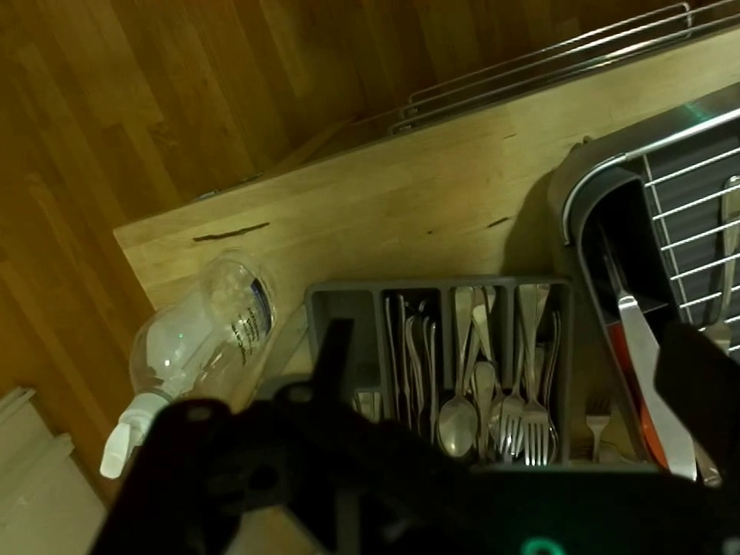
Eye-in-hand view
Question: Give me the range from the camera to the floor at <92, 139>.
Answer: Depth: 1511 mm.

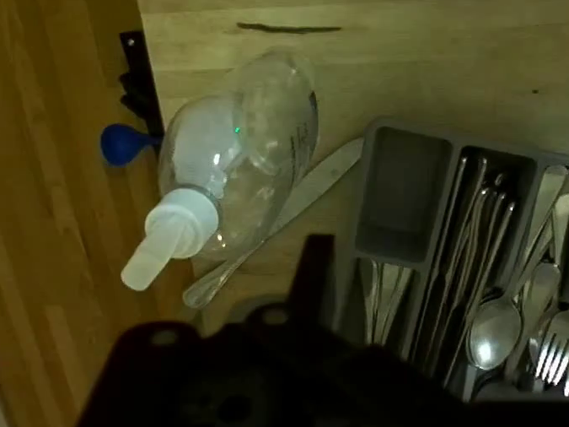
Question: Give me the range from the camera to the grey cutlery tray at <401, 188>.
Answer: Depth: 514 mm.

